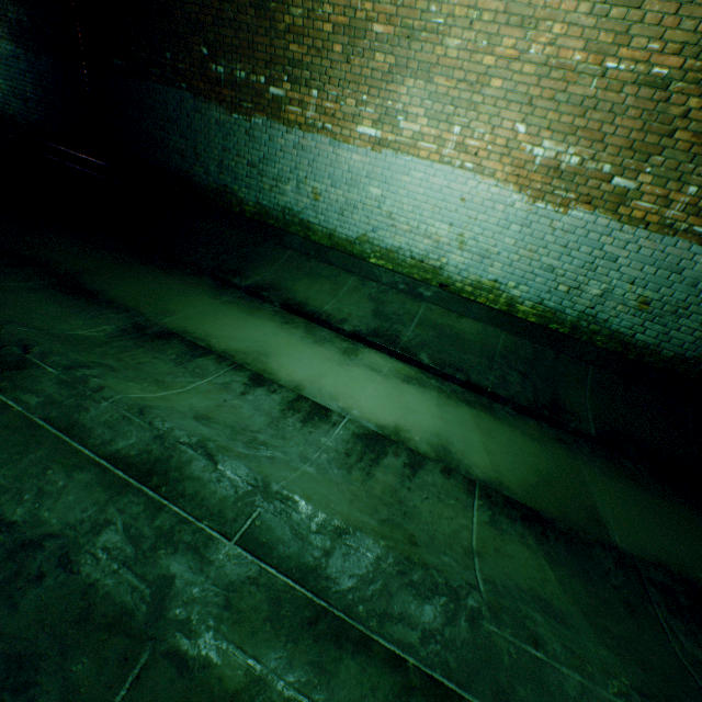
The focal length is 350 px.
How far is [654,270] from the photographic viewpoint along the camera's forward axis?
4477 millimetres

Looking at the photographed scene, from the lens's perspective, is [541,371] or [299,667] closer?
[299,667]

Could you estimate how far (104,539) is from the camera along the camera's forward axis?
1606mm

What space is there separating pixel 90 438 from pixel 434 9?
5481mm

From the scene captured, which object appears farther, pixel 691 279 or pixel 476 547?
pixel 691 279

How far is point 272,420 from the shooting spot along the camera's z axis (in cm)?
295

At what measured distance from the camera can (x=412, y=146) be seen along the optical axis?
4977 millimetres

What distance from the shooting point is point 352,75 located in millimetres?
4875

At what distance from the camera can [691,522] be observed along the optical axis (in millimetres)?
3414

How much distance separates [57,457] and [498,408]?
418 centimetres

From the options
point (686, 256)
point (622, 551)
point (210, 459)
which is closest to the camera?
point (210, 459)

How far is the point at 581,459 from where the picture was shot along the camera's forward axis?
3857 millimetres

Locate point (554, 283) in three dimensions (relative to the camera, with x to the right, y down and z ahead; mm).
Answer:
(2880, -955, 4969)

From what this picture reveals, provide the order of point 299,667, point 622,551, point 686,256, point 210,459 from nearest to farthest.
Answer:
point 299,667 → point 210,459 → point 622,551 → point 686,256

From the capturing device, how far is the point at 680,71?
11.7 ft

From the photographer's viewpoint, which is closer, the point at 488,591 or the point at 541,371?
the point at 488,591

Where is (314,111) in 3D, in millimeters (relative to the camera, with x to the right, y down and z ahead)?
(-555, -3622, 5305)

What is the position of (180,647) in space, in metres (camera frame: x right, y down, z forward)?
(-0.66, 1.15, 1.36)

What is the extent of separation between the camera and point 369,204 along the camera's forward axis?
555 cm

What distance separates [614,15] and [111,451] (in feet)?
18.8

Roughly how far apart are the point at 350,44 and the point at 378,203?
201 cm

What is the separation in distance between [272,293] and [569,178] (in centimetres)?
423

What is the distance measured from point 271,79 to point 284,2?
898 mm
